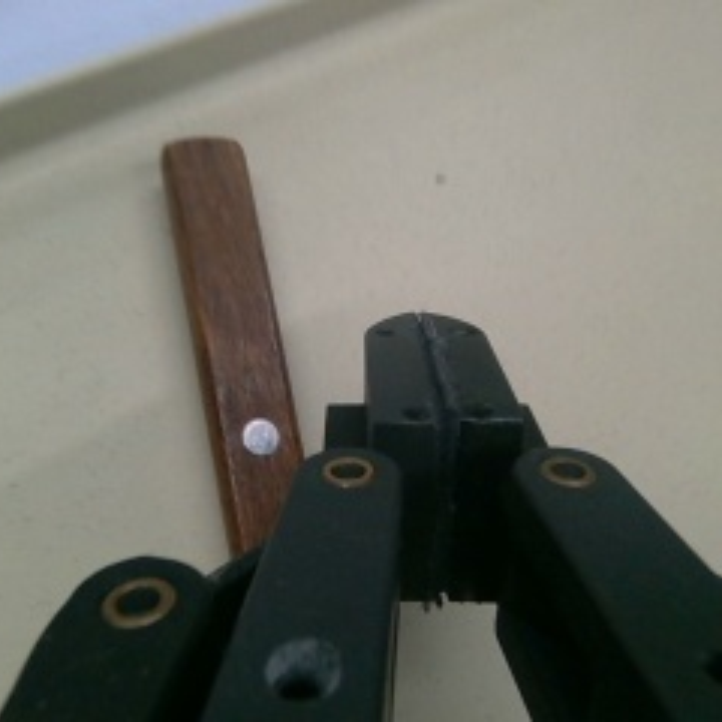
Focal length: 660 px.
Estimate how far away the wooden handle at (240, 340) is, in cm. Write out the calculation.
Physical span ≈ 1.5 cm
Edge pixels: (196, 349), (279, 334)
Span in pixels = sqrt((279 - 196)^2 + (349 - 334)^2) = 84 px
Distance from the camera = focal length * physical span / span in pixels = 660 * 1.5 / 84 = 11.8 cm
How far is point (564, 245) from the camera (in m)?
0.151
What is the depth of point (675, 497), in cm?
13.2
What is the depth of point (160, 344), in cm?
11.9
